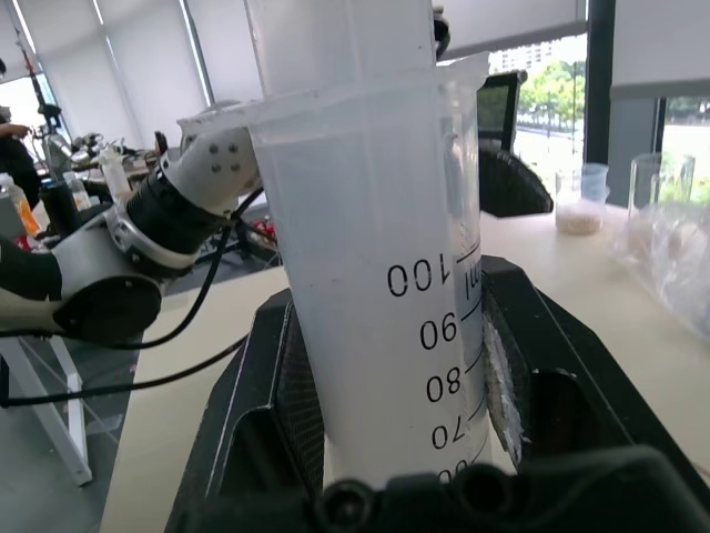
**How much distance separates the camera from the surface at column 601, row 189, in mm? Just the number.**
601

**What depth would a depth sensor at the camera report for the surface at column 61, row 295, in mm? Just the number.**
278

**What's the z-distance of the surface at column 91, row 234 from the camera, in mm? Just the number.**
289

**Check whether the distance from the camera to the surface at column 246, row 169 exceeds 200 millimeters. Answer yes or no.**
Yes.

